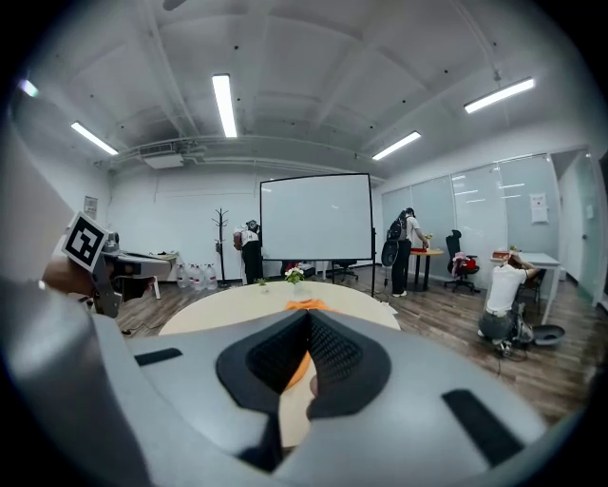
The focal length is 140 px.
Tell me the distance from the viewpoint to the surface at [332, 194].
55.3in
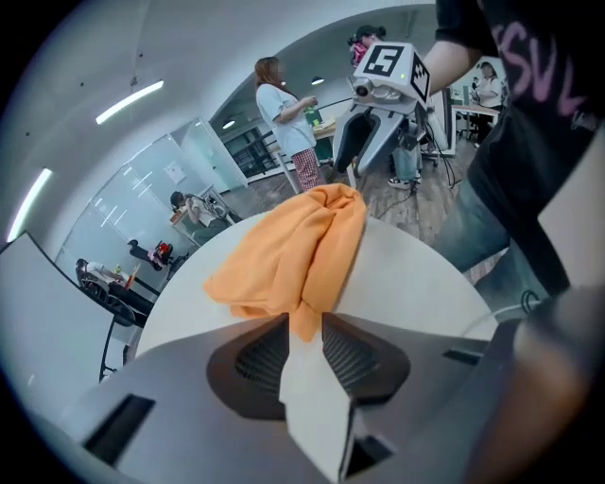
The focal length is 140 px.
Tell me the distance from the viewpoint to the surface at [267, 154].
138.1in
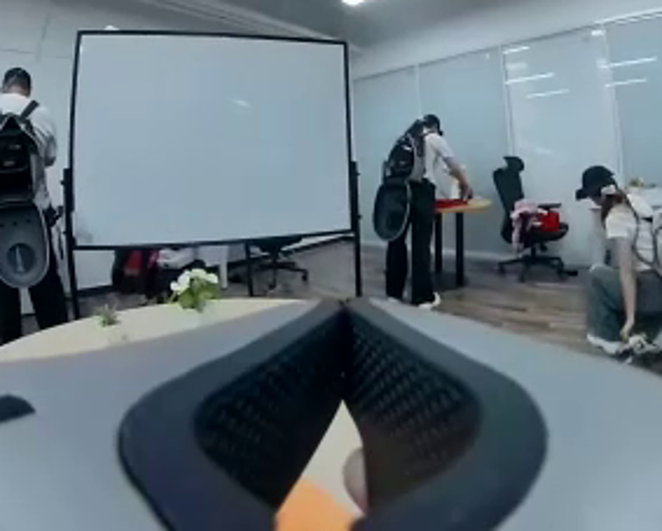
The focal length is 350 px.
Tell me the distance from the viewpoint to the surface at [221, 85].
50.5in
